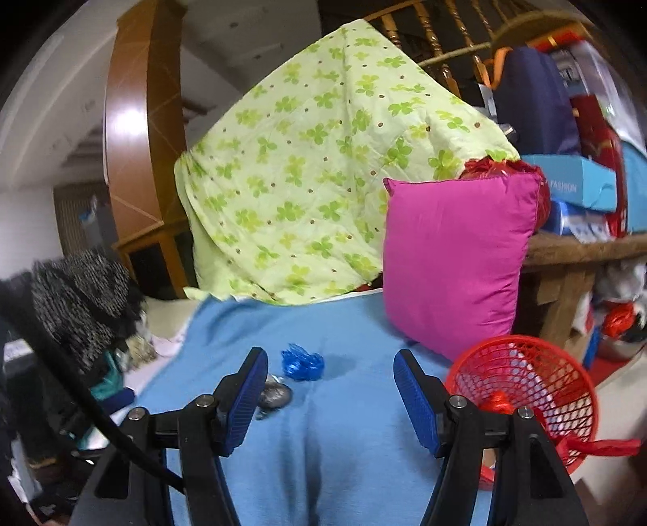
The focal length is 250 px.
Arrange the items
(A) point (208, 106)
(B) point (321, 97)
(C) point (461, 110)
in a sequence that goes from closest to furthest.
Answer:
(C) point (461, 110) → (B) point (321, 97) → (A) point (208, 106)

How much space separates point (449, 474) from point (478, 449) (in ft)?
0.042

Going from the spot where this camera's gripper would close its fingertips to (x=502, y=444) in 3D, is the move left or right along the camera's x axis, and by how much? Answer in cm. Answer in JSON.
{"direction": "right", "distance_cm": 5.6}

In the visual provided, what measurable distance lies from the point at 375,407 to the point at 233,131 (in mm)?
1288

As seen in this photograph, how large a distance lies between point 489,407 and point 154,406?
0.730 m

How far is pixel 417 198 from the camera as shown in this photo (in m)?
0.462

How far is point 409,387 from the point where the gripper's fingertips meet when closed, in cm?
4.8

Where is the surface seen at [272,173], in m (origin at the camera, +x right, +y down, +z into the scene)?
(-0.254, -0.517, 1.049)

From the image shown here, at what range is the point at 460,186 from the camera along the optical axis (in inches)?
14.60

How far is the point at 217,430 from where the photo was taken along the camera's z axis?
2.59 inches

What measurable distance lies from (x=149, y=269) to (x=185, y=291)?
0.293 metres

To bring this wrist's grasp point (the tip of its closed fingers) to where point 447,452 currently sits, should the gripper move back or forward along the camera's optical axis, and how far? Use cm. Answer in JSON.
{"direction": "back", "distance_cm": 7.2}

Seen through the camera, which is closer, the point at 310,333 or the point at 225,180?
the point at 310,333

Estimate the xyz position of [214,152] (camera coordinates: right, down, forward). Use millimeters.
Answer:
(-576, -674, 1041)

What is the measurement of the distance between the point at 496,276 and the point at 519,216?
0.100 m

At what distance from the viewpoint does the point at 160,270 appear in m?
1.049

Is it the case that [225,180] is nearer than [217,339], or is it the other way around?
[217,339]

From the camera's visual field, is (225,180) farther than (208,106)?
No

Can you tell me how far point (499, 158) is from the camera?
17.94 inches

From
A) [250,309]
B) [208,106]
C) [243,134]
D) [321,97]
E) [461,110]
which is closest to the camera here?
[461,110]

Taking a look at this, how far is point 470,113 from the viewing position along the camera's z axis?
514 millimetres

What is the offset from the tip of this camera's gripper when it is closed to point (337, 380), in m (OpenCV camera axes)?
(0.019, 0.160, 0.359)

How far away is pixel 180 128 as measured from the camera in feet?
3.500

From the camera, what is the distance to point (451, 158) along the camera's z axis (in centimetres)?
52.6

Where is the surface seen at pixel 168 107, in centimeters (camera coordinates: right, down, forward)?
(-90.3, -100.6, 91.6)

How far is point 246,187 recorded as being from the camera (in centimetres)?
106.9

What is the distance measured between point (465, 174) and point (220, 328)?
84.4 cm
